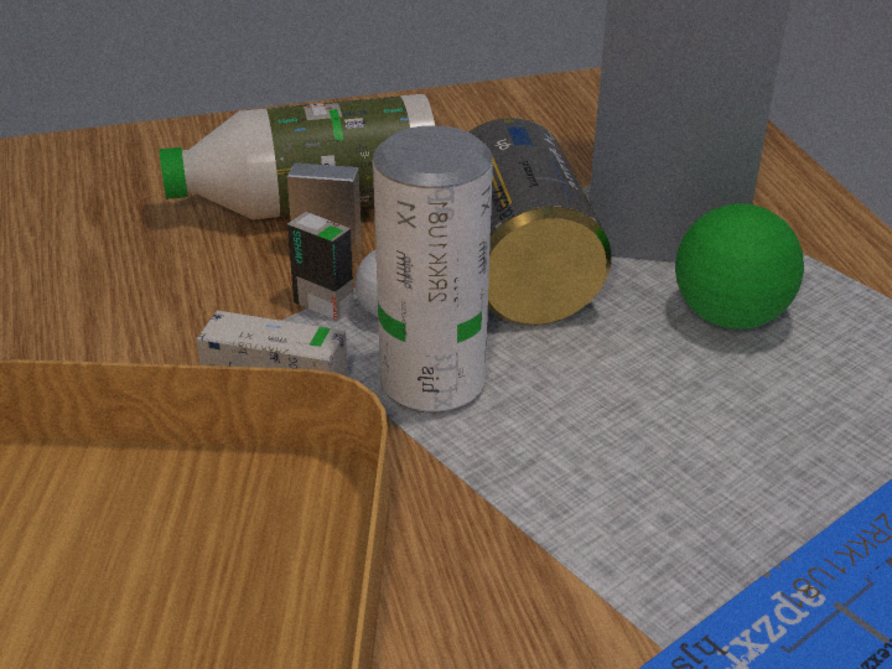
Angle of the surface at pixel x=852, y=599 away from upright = 90°
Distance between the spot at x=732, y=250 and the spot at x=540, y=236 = 97 millimeters
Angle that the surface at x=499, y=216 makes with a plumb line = 52°
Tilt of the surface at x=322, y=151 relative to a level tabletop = 56°
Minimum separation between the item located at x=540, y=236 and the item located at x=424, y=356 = 23 millimeters
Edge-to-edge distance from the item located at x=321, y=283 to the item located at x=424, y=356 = 48 millimeters
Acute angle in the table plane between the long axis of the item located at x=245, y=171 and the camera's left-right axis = 13°
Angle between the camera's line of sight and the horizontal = 37°
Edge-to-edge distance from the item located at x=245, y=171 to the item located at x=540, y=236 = 13 millimeters
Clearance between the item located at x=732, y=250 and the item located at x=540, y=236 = 36 millimeters
